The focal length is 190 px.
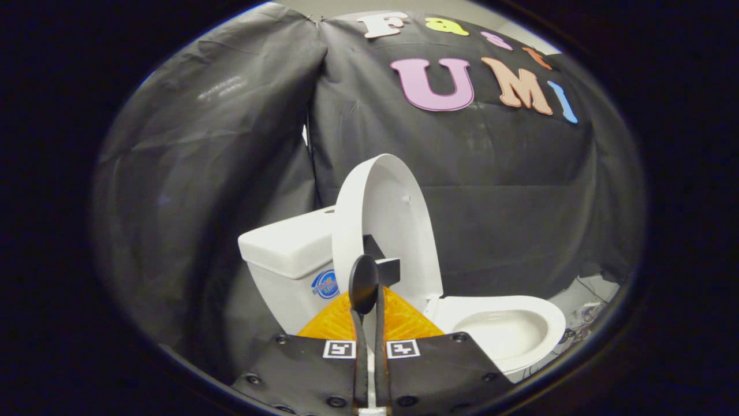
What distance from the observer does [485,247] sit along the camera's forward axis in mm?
617

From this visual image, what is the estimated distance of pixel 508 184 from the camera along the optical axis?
0.548 metres

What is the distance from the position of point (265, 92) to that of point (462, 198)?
2.324 ft

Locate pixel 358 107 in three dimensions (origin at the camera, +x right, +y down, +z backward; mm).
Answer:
(-54, -437, -566)

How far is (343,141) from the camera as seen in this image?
0.589 metres

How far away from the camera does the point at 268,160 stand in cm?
41.7

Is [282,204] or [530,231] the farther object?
[530,231]

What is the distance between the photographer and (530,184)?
1.724 ft

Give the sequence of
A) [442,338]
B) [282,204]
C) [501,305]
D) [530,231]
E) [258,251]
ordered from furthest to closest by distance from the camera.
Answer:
[530,231], [282,204], [501,305], [258,251], [442,338]

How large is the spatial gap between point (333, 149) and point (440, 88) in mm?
471

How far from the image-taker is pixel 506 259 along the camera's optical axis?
61.2cm

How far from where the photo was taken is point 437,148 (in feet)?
1.863

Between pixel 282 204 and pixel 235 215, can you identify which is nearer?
pixel 235 215

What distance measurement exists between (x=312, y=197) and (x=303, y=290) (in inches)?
17.79

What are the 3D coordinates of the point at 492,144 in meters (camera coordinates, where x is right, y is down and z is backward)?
(0.416, -0.284, -0.522)

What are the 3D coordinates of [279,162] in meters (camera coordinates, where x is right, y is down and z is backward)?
(-0.266, -0.170, -0.465)

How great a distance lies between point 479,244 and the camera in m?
0.619

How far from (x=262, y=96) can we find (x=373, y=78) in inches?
16.76

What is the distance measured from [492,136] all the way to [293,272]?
2.346ft

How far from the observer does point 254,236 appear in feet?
0.607

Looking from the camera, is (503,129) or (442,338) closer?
(442,338)

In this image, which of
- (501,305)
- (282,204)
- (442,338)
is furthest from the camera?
(282,204)

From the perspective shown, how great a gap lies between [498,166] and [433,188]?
0.266m
